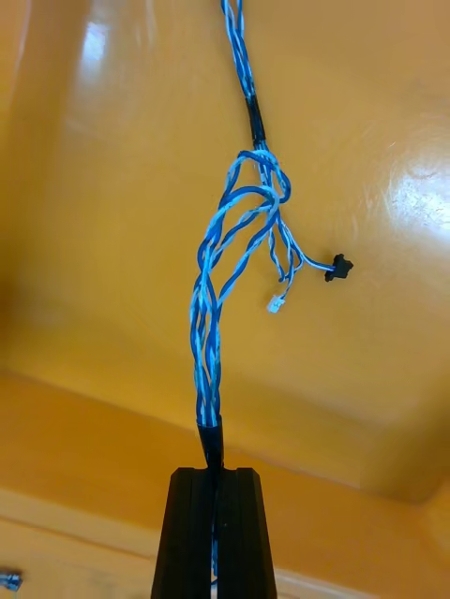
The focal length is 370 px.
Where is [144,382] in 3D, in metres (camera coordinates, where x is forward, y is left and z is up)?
(0.206, 0.040, -0.046)

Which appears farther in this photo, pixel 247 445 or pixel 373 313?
pixel 247 445

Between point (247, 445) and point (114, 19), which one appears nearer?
point (114, 19)

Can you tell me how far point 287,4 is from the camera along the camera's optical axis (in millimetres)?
147

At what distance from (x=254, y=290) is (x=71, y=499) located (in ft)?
0.411

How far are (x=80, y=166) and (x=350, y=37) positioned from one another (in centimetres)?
12.7

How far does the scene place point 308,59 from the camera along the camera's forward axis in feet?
0.503

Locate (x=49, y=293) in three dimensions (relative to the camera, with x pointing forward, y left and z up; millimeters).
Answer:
(188, 85, 3)

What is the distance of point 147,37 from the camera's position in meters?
0.150

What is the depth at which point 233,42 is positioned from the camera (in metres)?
0.148

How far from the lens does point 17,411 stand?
0.602 ft

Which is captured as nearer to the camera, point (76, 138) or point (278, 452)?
point (76, 138)

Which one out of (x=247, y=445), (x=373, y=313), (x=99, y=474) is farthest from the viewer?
(x=247, y=445)

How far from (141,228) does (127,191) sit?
0.018m

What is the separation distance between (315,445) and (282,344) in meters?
0.072

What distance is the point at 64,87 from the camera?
0.156m

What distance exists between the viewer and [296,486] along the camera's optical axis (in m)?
0.218

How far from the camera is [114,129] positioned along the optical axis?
0.162 metres

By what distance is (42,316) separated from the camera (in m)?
0.192

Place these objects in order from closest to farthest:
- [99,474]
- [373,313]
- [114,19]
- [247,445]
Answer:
1. [114,19]
2. [99,474]
3. [373,313]
4. [247,445]

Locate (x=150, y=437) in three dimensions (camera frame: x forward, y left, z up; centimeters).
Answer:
(20.2, 3.6, -7.6)

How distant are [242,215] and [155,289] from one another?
0.186 ft

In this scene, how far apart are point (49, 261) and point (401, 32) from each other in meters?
0.186
